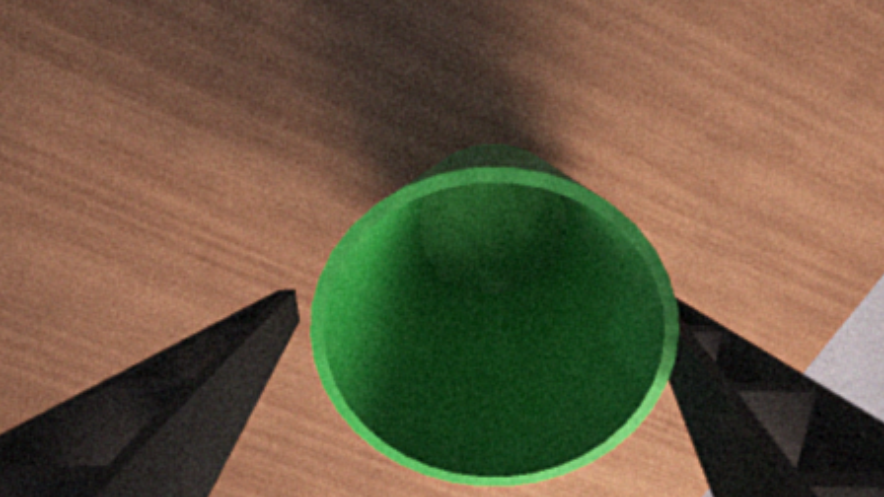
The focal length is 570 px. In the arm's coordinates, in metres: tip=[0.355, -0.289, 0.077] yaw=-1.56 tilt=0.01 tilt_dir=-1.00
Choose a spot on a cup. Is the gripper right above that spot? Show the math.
Cup: pixel (494, 322)
Spot straight below the gripper: (476, 238)
Gap right in the image ≈ 0.006 m
Gap up in the image ≈ -0.025 m
Image right, in the arm's axes = (cos(yaw), sin(yaw)) = (cos(-1.56), sin(-1.56)) = (0.011, -1.000)
Image up, in the arm's axes = (-sin(yaw), cos(yaw)) = (1.000, 0.011)
Move = gap right × image right + gap up × image up = 0.006 × (0.011, -1.000) + (-0.025) × (1.000, 0.011) = (-0.025, -0.006) m
New position = tip + move = (0.355, -0.289) + (-0.025, -0.006) = (0.330, -0.295) m
Length of the move = √((-0.025)² + (-0.006)²) = 0.026 m
Lined up (within 0.02 m)? 0.026 ≥ 0.02, so no
